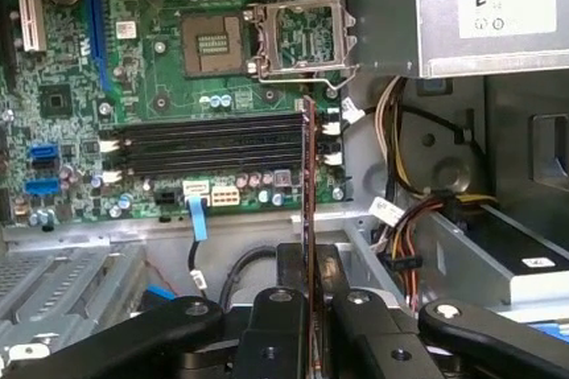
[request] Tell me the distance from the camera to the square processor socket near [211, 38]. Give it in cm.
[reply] Roughly 35.8 cm from the viewpoint.
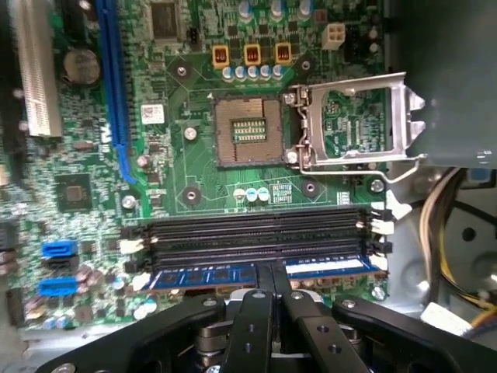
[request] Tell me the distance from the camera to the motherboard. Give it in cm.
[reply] Roughly 18.8 cm from the viewpoint.
